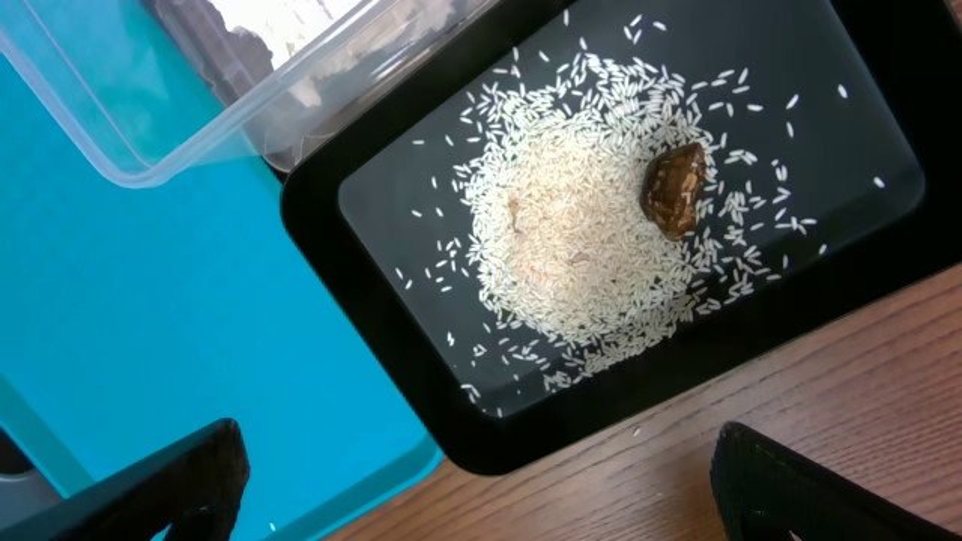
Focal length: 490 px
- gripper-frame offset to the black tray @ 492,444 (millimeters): right by 8; down by 133; forward by 138
